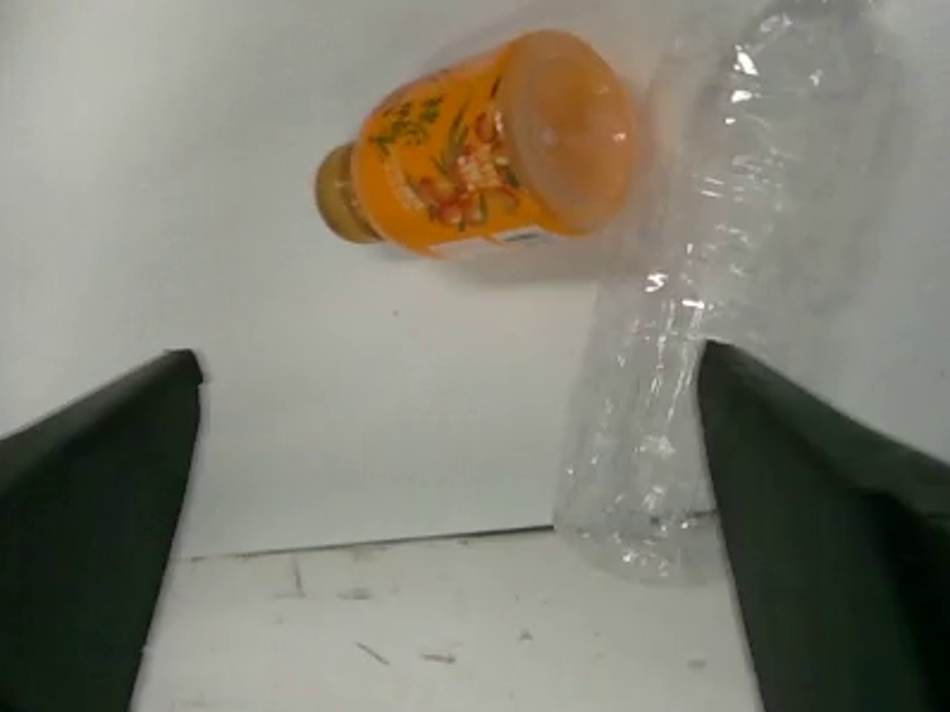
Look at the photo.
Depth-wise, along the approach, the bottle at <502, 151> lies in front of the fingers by eleven centimetres.
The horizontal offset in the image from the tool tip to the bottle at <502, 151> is one centimetre right.
